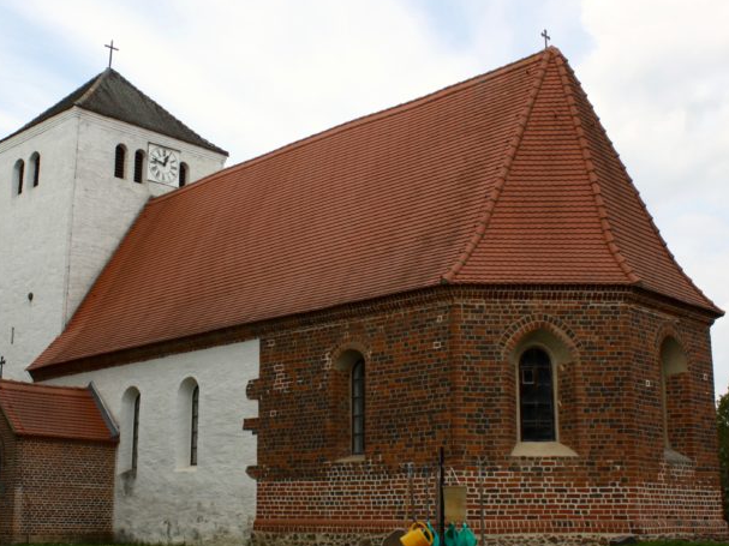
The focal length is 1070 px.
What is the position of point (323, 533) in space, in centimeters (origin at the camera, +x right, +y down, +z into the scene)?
(-77, 493, 2025)

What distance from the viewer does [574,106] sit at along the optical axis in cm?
2135

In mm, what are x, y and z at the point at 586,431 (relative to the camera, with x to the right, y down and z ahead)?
(3743, 2680, 18411)

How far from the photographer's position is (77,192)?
101ft

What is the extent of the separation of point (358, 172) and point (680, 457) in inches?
364

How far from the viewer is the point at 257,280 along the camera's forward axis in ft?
77.7

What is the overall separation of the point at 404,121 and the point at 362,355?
6.41 m

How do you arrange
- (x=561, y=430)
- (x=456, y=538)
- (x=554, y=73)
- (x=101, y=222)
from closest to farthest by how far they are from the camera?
(x=456, y=538) < (x=561, y=430) < (x=554, y=73) < (x=101, y=222)

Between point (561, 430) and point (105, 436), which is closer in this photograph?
point (561, 430)

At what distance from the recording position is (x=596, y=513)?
1805 centimetres

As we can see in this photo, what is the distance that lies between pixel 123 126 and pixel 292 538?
1608 centimetres

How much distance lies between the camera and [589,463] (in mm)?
18267

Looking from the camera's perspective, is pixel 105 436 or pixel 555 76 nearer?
pixel 555 76

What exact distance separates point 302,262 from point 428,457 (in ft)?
19.8

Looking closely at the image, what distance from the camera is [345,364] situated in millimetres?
20852

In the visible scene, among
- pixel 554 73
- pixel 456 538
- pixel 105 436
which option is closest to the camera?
pixel 456 538

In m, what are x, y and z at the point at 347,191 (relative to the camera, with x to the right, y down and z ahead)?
(-0.38, -1.82, 23.89)

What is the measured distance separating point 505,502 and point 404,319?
3.70m

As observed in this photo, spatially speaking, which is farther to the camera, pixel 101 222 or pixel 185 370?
pixel 101 222

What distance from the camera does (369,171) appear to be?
23.9m

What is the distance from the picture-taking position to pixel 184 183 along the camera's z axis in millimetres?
33997

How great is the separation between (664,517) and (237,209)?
13221 millimetres

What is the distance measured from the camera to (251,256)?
24744 millimetres
